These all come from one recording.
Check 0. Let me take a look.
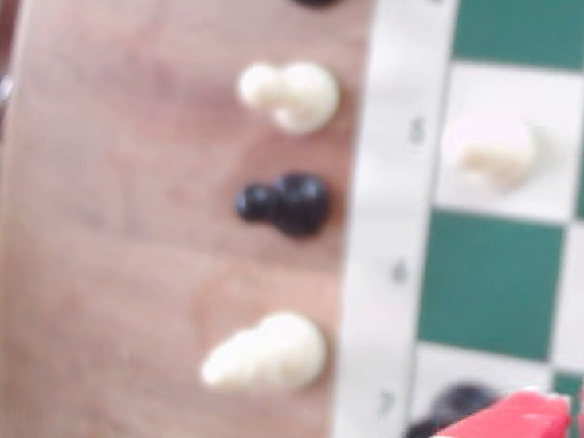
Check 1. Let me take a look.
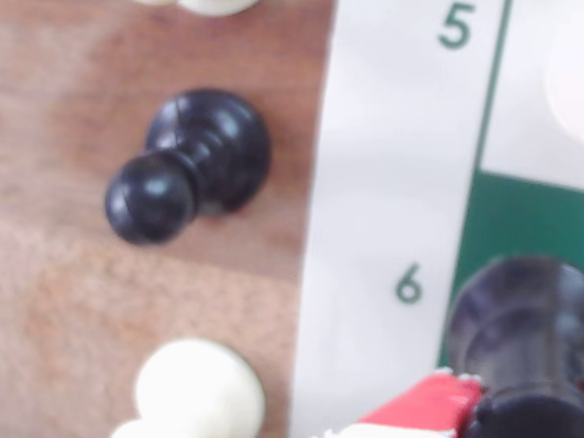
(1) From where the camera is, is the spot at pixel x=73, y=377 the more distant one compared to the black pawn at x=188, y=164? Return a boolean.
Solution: True
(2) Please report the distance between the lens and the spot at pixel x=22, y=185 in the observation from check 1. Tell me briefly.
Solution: About 0.154 metres.
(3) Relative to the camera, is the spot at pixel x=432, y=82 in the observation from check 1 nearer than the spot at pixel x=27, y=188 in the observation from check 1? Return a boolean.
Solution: True
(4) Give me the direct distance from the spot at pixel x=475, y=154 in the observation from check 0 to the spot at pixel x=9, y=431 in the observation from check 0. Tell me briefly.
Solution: Around 0.209 metres, point to point.
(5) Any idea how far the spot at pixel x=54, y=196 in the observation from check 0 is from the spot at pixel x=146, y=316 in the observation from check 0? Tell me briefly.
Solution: Straight line: 0.054 metres.
